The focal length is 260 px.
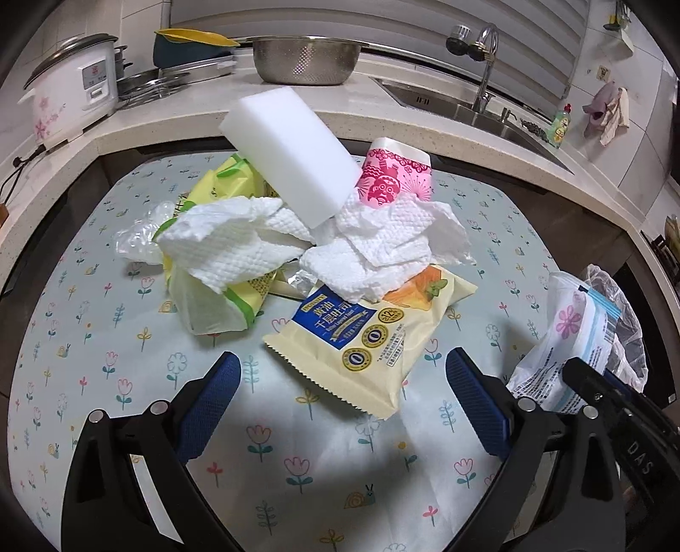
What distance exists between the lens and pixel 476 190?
36.5 cm

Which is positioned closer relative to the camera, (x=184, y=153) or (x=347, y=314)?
(x=347, y=314)

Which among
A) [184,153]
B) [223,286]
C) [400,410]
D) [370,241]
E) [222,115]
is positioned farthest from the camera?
[184,153]

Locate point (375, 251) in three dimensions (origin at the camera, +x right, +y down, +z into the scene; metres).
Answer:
(0.025, -0.018, 0.186)

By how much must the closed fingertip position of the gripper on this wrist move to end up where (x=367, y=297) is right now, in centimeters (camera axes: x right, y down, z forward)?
(1.8, -2.1, 4.0)

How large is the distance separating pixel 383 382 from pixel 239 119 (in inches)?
6.80

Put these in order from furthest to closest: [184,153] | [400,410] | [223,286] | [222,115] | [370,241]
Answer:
1. [184,153]
2. [222,115]
3. [370,241]
4. [400,410]
5. [223,286]

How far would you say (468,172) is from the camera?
393 millimetres

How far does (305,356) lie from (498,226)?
310 millimetres

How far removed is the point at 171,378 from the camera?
0.472 feet

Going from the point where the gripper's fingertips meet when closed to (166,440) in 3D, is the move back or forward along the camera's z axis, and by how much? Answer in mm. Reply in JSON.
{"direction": "back", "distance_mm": 81}

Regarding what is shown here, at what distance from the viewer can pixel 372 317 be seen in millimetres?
158

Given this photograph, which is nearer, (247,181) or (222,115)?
(247,181)

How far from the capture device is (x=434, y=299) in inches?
6.33

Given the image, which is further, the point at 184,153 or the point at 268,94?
the point at 184,153

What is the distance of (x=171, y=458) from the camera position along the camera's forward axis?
4.4cm

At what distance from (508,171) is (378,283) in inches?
16.13

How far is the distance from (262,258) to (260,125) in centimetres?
8.3

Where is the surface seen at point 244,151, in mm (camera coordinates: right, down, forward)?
(-62, -80, 147)

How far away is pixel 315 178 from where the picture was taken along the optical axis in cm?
15.9

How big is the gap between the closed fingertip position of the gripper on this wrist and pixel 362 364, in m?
0.02

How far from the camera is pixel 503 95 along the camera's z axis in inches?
29.31

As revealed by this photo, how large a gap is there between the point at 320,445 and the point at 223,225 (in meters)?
0.14

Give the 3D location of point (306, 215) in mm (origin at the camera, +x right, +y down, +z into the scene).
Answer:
(-23, -41, 173)

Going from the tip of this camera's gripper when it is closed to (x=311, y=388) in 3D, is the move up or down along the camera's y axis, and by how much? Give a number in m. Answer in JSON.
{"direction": "down", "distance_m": 0.038}

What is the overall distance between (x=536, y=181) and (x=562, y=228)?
0.824ft

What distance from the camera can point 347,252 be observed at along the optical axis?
7.47 inches
